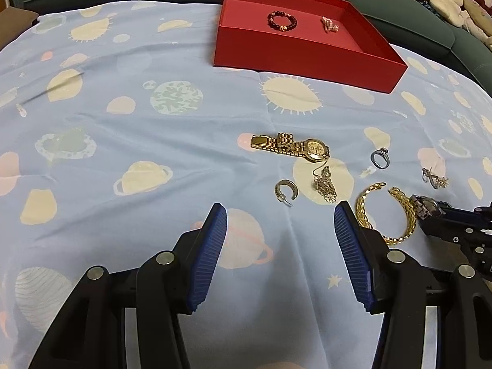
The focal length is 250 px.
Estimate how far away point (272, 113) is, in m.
0.234
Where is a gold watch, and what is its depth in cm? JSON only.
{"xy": [293, 145], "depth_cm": 21.5}
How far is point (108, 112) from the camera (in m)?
0.185
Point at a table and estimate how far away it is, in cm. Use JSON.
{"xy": [127, 86], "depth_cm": 21.0}
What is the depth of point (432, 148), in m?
0.273
